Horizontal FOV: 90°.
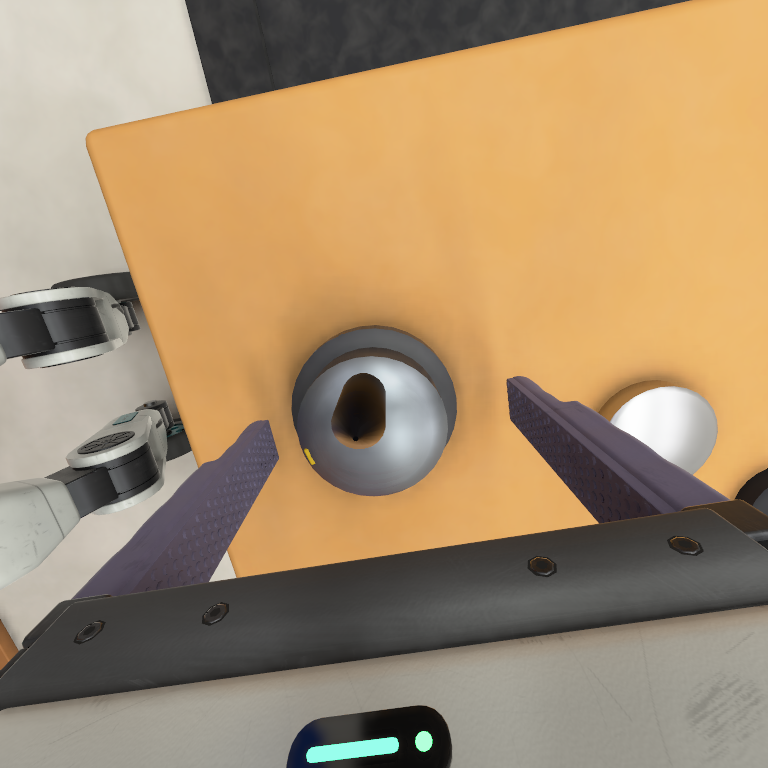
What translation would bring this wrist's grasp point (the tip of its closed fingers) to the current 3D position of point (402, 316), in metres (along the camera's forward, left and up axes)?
(0.021, -0.008, 0.060)

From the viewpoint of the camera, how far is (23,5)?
837 millimetres

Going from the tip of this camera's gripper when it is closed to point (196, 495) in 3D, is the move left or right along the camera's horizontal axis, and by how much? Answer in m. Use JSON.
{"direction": "left", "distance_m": 0.070}

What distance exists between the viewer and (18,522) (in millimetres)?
514

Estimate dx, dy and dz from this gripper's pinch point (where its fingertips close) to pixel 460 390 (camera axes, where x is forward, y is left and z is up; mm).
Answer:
(34, -46, 15)

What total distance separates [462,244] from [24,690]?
0.744 feet

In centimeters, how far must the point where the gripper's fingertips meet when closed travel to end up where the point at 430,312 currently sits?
7.0

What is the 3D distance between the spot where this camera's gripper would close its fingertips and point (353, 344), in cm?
4.7

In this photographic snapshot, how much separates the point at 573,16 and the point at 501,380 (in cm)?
104.7

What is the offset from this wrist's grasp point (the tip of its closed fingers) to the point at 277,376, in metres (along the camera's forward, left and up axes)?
(0.032, 0.070, 0.024)

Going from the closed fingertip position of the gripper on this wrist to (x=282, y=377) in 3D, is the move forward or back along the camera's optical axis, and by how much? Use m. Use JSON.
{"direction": "forward", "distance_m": 0.032}

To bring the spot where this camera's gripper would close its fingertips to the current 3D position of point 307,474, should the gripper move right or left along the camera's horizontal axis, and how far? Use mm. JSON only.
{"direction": "left", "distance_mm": 55}

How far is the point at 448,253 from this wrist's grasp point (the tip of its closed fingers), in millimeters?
101

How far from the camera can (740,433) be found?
0.815 feet

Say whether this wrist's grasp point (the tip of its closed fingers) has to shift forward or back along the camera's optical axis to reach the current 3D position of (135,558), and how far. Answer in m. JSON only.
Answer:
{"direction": "back", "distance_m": 0.101}

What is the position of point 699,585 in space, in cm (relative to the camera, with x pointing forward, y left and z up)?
(5.7, -4.7, -3.0)

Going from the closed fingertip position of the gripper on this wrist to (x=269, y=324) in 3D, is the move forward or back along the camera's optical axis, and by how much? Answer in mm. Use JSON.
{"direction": "forward", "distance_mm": 23}

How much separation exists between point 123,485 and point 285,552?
20.45 inches

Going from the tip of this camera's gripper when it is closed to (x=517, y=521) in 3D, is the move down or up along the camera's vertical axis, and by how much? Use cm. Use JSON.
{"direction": "down", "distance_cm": 7.8}

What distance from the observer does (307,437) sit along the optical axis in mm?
199
